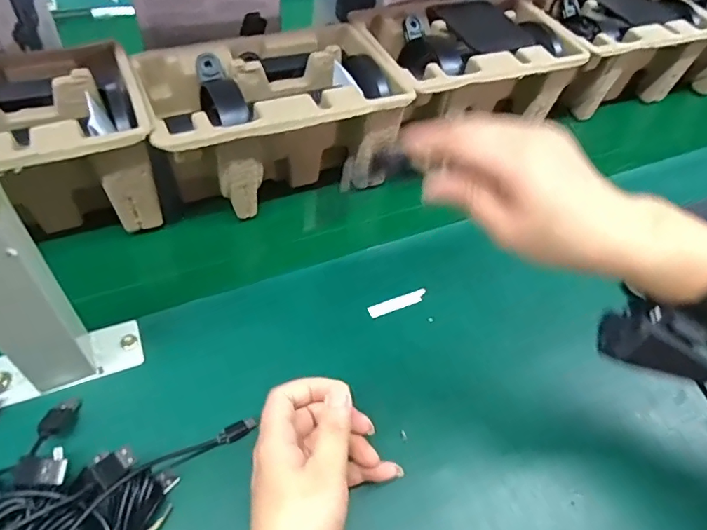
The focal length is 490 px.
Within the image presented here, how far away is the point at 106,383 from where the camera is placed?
14.23 inches

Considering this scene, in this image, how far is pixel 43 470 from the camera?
0.876 ft

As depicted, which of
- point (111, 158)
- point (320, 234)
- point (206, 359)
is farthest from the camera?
point (320, 234)

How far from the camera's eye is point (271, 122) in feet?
1.306

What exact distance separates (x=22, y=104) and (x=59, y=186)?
0.083m

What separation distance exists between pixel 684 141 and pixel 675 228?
647 millimetres

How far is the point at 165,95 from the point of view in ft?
1.528

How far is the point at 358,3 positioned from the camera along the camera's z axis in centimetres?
56.4

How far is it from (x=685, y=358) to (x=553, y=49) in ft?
1.280

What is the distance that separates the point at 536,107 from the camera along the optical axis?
1.872 feet

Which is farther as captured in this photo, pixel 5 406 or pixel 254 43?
pixel 254 43

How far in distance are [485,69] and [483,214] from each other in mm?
267

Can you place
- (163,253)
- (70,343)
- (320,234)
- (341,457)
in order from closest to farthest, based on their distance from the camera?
(341,457), (70,343), (163,253), (320,234)

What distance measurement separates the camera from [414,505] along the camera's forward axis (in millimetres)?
348

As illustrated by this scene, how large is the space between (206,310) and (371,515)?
215 millimetres

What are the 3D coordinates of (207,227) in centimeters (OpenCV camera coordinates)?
(-14.3, -3.7, 48.4)

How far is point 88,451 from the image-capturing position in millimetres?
328

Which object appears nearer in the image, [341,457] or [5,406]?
[341,457]

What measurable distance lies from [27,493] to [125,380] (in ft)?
0.372

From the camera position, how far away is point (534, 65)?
0.505m

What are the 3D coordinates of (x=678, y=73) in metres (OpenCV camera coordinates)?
(0.426, -0.251, 0.648)

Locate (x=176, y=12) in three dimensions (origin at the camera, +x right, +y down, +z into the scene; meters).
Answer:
(-0.182, -0.259, 0.509)

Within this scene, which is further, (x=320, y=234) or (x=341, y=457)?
(x=320, y=234)
